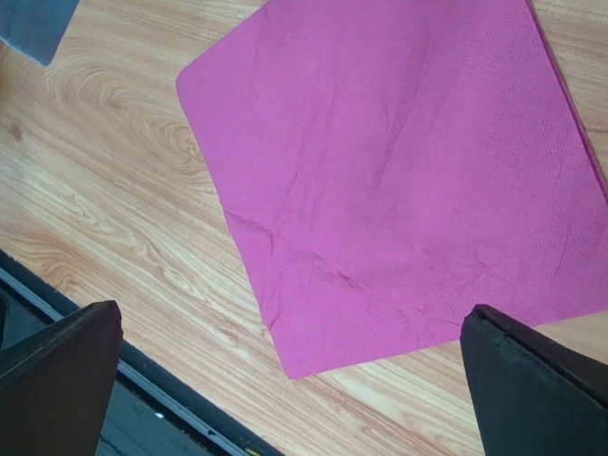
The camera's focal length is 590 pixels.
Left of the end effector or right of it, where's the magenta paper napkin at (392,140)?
right
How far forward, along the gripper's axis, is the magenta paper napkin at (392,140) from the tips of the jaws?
~0.144 m
